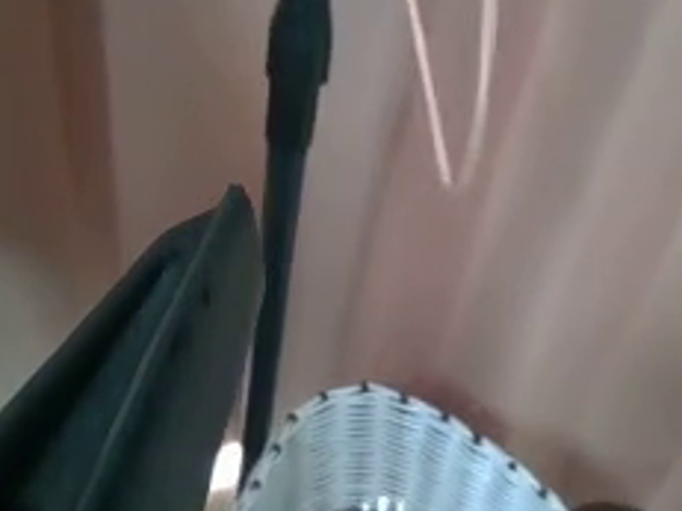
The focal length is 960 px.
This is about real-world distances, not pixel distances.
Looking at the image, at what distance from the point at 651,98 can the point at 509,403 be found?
16.61 inches

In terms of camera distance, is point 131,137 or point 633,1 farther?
point 131,137

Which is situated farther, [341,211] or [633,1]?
[341,211]

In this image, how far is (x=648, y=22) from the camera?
2.203ft

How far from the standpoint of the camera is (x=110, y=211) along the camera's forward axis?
0.942 m

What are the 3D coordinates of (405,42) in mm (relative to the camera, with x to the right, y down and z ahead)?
(53, -158, 734)

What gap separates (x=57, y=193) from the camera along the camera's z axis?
3.130 feet

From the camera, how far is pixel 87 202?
0.948m

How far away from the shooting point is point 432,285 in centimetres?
91.8

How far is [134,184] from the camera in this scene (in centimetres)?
90.4

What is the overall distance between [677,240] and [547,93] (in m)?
0.187

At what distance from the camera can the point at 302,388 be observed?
109.2cm

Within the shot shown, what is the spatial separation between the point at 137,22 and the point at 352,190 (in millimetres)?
216

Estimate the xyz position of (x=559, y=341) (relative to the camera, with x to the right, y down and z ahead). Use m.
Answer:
(0.219, 0.086, 0.936)

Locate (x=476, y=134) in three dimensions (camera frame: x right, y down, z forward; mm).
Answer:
(112, -97, 776)

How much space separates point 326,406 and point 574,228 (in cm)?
26.0

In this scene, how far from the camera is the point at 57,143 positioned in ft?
2.965

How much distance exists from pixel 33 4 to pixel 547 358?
0.549 meters

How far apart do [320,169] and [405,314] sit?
18.9 cm

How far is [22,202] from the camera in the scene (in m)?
0.973
